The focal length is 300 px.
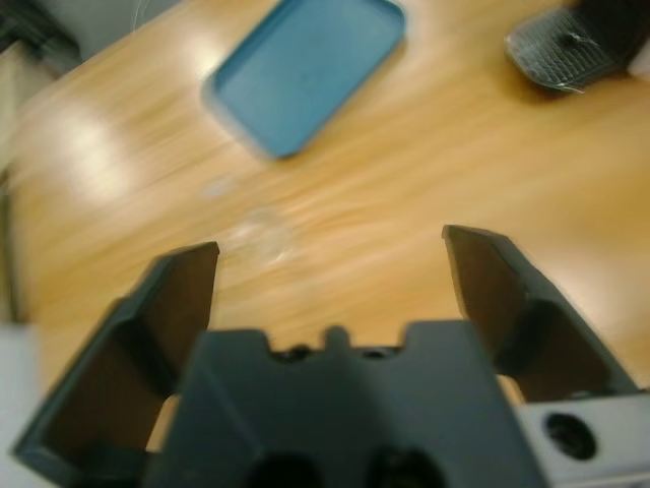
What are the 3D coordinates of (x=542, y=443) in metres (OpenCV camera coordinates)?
(0.031, 0.027, 0.044)

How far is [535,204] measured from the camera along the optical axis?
0.284m

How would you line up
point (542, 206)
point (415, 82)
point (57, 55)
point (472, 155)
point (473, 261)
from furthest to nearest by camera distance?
point (57, 55), point (415, 82), point (472, 155), point (542, 206), point (473, 261)

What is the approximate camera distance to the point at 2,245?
0.517 m

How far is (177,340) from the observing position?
0.287 feet

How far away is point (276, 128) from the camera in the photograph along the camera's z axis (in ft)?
1.185

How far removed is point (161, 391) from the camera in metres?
0.084

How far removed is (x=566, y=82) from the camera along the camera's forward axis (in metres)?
0.271

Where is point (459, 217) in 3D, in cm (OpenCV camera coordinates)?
(12.6, -4.6, 29.8)

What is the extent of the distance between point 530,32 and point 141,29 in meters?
0.527

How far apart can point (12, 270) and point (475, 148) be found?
746mm

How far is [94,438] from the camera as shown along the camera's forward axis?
61 millimetres

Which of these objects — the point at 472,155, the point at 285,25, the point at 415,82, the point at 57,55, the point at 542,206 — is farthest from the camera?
the point at 57,55

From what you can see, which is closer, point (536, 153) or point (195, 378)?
point (195, 378)

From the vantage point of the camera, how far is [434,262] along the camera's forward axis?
29.6 cm

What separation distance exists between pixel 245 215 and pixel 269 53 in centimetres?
21.3

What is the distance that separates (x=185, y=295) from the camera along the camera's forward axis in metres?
0.095

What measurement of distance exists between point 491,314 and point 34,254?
57.3 cm

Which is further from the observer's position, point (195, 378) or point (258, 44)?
point (258, 44)

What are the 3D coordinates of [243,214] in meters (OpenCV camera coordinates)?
(-0.104, -0.058, 0.353)

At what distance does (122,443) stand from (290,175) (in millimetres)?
314

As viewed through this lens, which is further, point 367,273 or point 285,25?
point 285,25

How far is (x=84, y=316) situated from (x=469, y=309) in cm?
45.6
